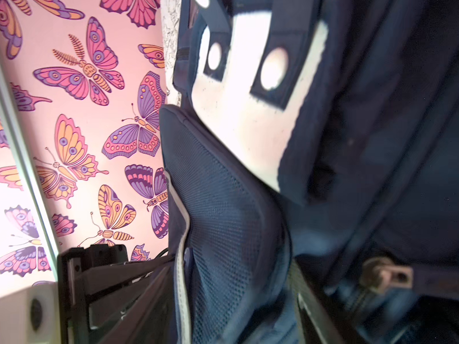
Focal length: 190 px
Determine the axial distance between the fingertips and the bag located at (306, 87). approximately 0.010 m
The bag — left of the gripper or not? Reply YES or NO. NO
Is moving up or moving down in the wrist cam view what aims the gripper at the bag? up
